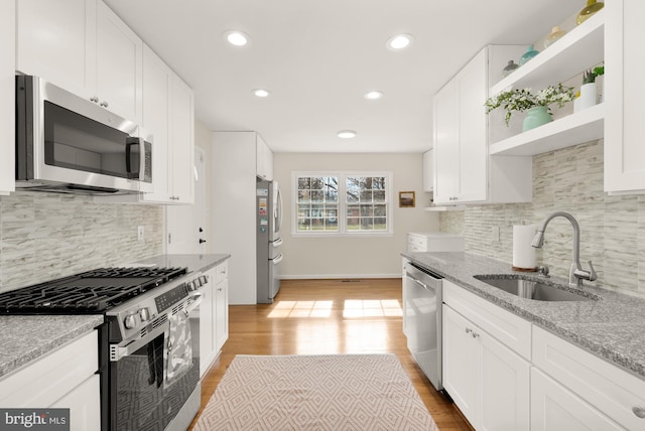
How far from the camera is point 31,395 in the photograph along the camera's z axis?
0.93m

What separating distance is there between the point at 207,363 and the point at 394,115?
3157 mm

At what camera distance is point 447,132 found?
2822 mm

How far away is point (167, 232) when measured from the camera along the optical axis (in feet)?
10.2

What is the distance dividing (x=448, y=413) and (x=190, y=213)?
126 inches

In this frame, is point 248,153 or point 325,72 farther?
point 248,153

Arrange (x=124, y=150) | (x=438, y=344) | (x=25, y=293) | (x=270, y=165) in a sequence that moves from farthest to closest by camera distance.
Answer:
(x=270, y=165) → (x=438, y=344) → (x=124, y=150) → (x=25, y=293)

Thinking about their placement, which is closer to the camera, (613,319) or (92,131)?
(613,319)

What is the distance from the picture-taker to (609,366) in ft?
3.10

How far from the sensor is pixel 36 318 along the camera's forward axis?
1183mm

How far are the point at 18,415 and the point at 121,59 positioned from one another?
178 cm

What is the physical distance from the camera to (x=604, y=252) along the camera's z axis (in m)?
1.66

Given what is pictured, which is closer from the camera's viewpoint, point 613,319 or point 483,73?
point 613,319

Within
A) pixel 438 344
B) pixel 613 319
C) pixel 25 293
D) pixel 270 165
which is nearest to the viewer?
pixel 613 319

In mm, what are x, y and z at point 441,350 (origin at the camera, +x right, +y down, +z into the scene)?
(802, 910, 2199)

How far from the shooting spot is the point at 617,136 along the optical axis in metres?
1.23

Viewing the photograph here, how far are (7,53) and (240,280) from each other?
12.1ft

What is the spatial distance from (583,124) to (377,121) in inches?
109

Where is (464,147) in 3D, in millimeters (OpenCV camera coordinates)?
(1094, -525, 2529)

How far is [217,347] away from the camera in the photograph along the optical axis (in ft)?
8.77

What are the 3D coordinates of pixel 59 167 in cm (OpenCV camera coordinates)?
(-104, -19, 130)

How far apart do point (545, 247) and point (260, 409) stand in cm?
216

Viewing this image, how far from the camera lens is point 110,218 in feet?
7.42
